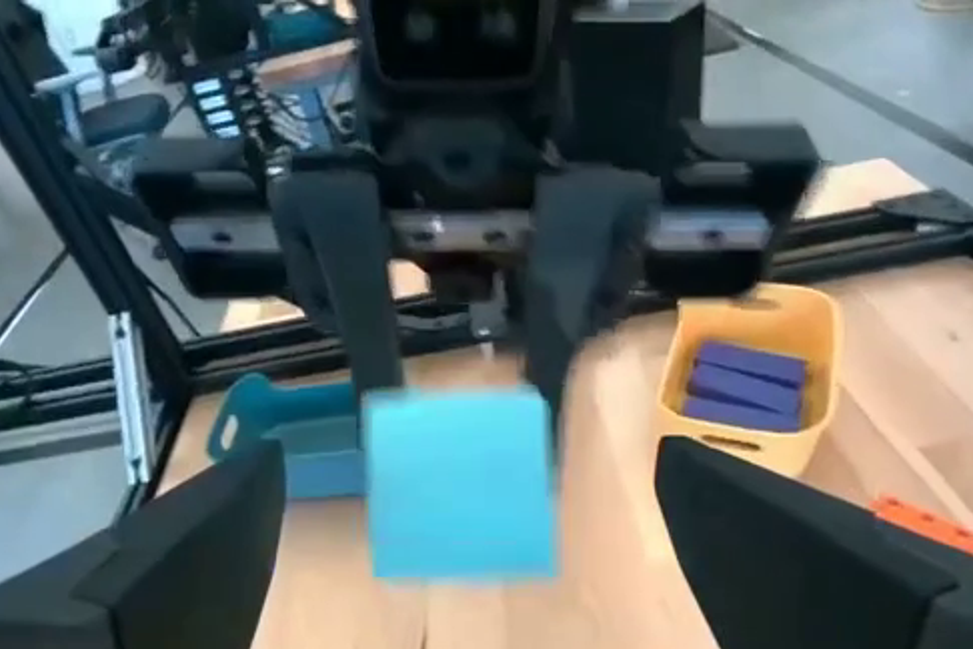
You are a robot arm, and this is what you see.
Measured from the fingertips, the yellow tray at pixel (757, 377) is 42.7 cm away.
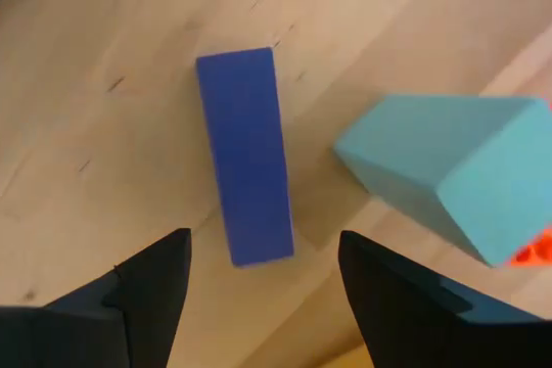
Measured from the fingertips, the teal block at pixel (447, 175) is 5.5 cm away.
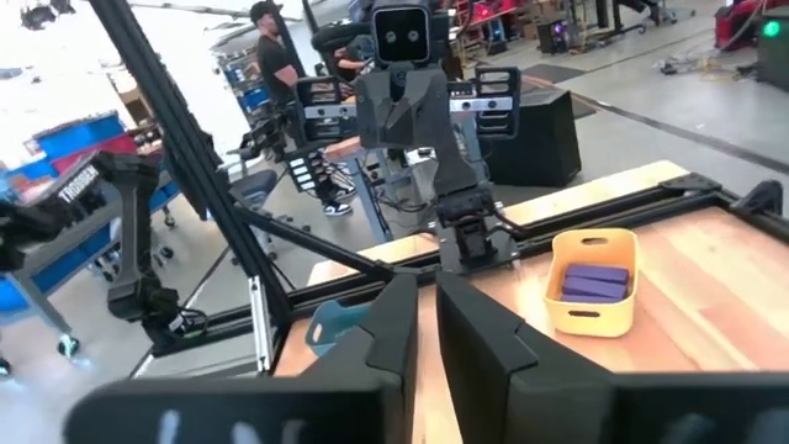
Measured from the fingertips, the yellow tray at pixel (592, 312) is 40.4 cm away.
